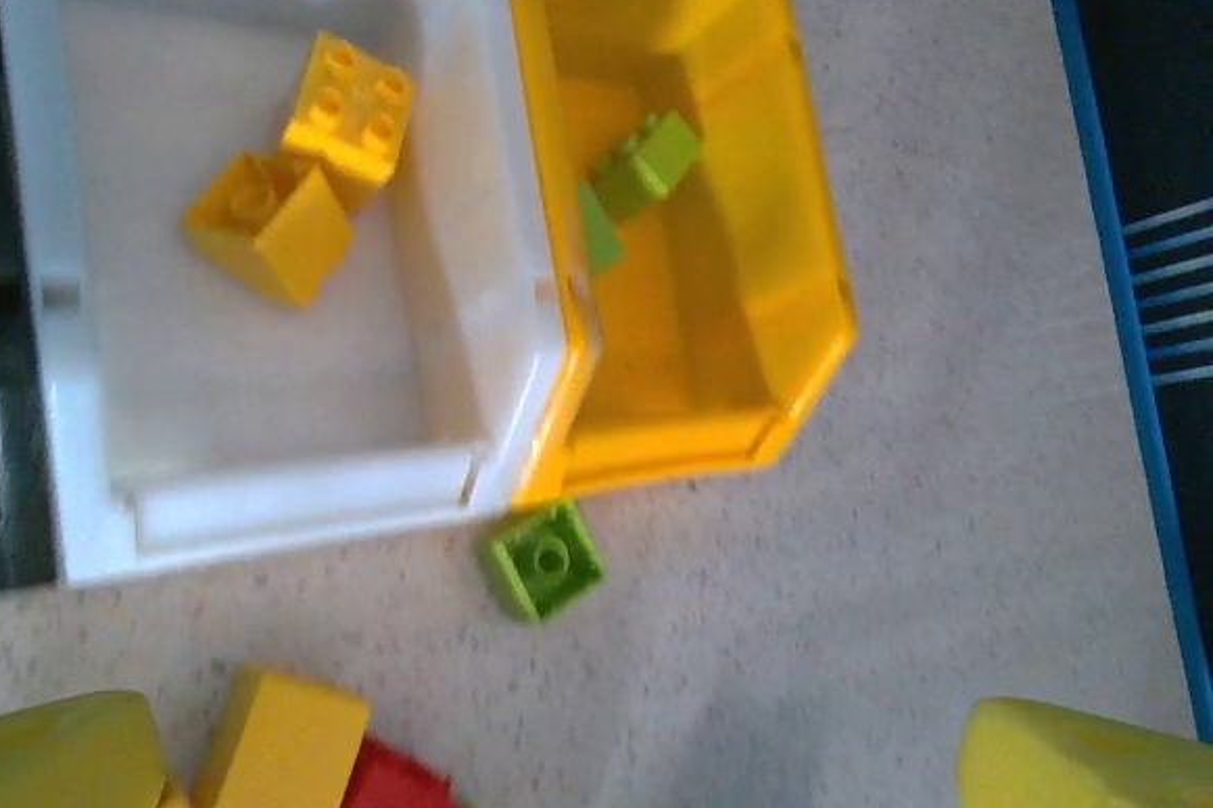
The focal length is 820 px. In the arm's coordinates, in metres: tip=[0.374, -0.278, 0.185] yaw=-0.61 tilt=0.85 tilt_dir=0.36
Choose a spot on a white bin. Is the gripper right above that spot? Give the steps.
White bin: pixel (297, 500)
Going straight down, the gripper lands at: (244, 654)
Offset right in the picture ≈ 0.003 m
Offset up in the picture ≈ 0.041 m
Picture right, in the arm's axes = (cos(yaw), sin(yaw)) = (cos(-0.61), sin(-0.61)) = (0.820, -0.573)
Picture up, in the arm's axes = (-sin(yaw), cos(yaw)) = (0.573, 0.820)
Move = offset right × picture right + offset up × picture up = 0.003 × (0.820, -0.573) + 0.041 × (0.573, 0.820) = (0.026, 0.032) m
Goal = tip + move = (0.374, -0.278) + (0.026, 0.032) = (0.400, -0.246) m
Length of the move = √(0.026² + 0.032²) = 0.041 m
Lined up (within 0.02 m)? 0.041 ≥ 0.02, so no
